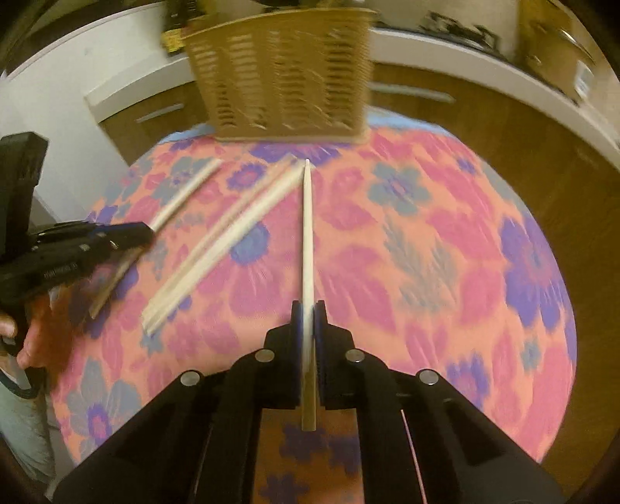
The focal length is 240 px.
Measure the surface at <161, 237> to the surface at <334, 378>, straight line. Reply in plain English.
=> Straight-line distance, the surface at <161, 237> to the surface at <334, 378>: 19.4 cm.
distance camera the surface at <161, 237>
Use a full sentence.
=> The estimated depth of the surface at <161, 237> from the camera is 18.9 cm.
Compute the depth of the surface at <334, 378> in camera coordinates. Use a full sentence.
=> Looking through the camera, the surface at <334, 378> is about 7.1 cm away.
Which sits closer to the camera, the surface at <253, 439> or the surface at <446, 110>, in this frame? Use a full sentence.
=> Checking the surface at <253, 439> against the surface at <446, 110>, the one with less depth is the surface at <253, 439>.
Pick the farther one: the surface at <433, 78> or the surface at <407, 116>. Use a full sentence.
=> Comparing how far the surface at <433, 78> and the surface at <407, 116> are from the camera, the farther is the surface at <407, 116>.
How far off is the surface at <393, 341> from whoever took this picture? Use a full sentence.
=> The distance between the lens and the surface at <393, 341> is 13.1 cm.
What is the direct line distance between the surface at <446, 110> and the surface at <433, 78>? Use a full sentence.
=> As the crow flies, the surface at <446, 110> to the surface at <433, 78> is 6.8 cm.
